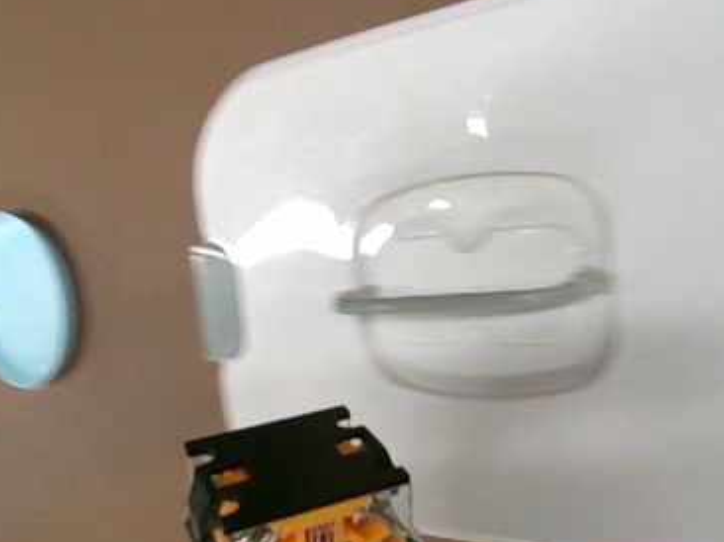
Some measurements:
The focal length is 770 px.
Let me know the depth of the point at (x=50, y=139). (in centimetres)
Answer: approximately 75.5 centimetres
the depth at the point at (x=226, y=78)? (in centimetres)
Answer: approximately 61.2 centimetres
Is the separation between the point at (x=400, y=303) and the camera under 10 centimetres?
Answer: no
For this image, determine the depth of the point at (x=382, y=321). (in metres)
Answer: approximately 0.366 metres
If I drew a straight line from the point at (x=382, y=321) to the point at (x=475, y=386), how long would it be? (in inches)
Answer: approximately 2.2 inches
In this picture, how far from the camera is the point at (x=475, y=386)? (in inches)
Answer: approximately 13.4 inches
